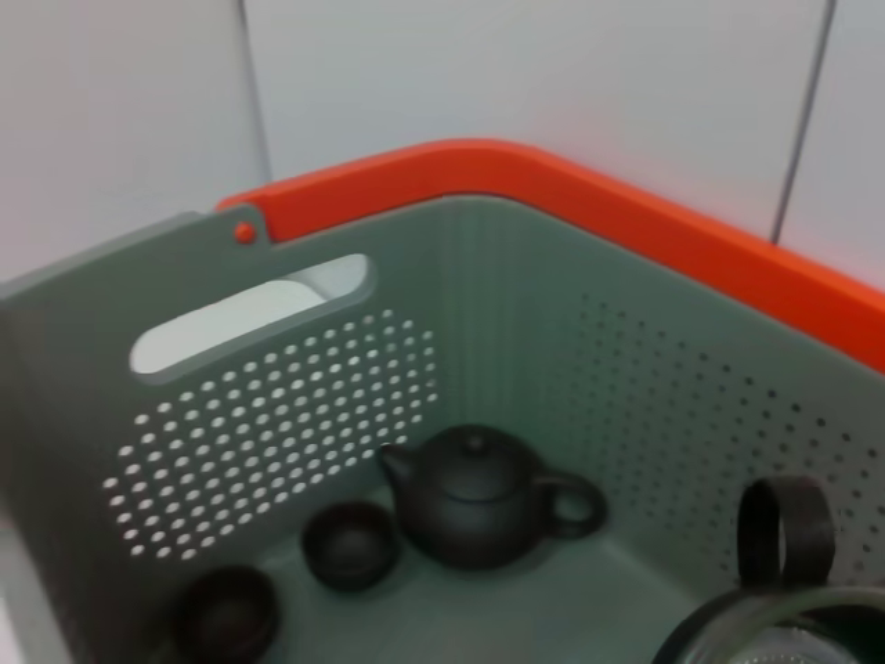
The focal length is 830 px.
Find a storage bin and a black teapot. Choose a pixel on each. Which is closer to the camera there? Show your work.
Storage bin: at (678, 360), depth ≈ 35.4 cm
Black teapot: at (474, 497), depth ≈ 40.9 cm
Compare the depths: 35.4 < 40.9
Answer: storage bin
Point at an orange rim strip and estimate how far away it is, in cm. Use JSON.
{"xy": [812, 298], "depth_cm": 29.7}
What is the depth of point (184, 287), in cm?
34.1
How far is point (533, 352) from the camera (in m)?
0.428
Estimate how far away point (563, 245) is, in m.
0.378
